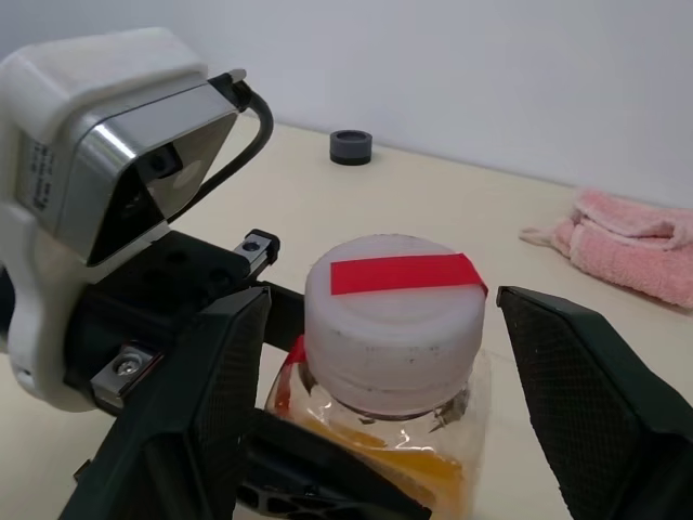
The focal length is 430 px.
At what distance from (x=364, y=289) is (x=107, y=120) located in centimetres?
6.5

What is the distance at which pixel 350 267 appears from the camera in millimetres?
108

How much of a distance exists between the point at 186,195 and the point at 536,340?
11.0 cm

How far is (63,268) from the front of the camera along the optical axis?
4.29 inches

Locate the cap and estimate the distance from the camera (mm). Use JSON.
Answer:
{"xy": [393, 313], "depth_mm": 94}

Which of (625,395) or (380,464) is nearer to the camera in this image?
(625,395)

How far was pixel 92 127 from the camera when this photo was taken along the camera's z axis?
0.083 m

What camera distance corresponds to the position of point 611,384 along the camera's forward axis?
63mm

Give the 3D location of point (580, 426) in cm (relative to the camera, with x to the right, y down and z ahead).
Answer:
(4.0, 2.7, 7.0)

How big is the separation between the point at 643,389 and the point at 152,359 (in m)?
0.109

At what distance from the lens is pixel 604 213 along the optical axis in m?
0.457

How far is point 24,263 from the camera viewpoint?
0.101 metres

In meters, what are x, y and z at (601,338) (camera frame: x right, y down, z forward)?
(0.044, 0.013, 0.071)

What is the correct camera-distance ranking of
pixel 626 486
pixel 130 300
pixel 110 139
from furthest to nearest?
pixel 130 300 → pixel 110 139 → pixel 626 486

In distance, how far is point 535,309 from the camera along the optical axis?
0.086 metres

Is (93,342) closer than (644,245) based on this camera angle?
Yes

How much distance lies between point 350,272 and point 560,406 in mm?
53

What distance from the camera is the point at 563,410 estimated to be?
75 mm
